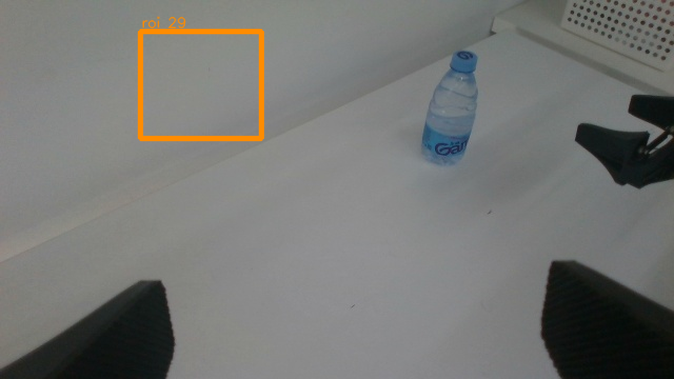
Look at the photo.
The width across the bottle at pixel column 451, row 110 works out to 6.2 centimeters.
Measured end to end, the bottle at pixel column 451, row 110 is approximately 15.5 centimeters.
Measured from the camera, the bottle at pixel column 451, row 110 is 62.4 centimeters away.
